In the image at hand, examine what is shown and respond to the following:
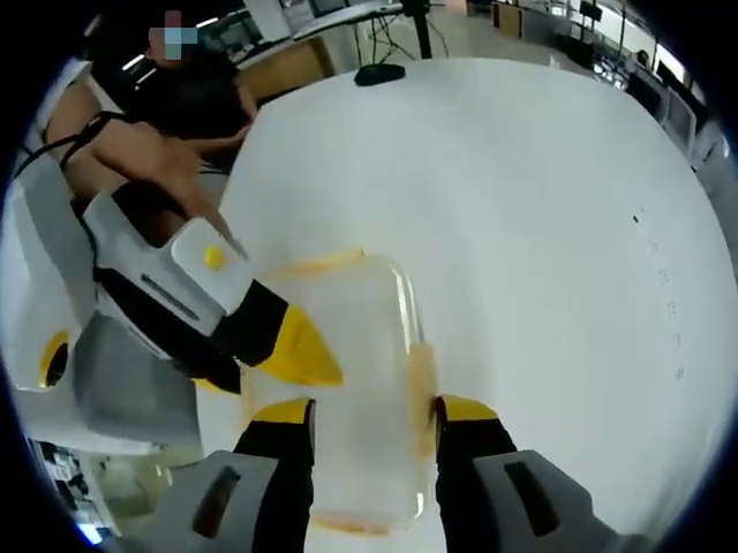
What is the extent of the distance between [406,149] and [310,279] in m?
0.194

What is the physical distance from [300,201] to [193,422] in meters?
0.318

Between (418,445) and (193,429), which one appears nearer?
(418,445)

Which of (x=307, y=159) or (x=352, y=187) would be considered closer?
(x=352, y=187)

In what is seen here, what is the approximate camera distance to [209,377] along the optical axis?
0.113 metres

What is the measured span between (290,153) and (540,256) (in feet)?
1.171

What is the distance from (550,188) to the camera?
8.11 inches

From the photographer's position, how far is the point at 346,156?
28.4cm

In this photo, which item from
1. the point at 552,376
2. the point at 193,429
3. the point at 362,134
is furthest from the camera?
the point at 362,134

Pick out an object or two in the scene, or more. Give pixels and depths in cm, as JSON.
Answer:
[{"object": "container", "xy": [356, 346], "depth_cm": 20.1}]

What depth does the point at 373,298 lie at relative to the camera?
21.2 cm

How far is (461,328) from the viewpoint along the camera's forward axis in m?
0.186

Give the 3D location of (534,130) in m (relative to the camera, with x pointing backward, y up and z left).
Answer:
(-0.239, 0.218, -0.230)

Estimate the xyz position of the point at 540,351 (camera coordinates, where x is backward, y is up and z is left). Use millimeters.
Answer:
(-162, -57, -139)

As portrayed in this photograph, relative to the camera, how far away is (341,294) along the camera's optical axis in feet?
0.723

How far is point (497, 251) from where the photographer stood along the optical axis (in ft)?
0.653

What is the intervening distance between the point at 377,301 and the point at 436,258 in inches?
2.53

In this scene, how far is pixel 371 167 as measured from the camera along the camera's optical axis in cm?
26.6
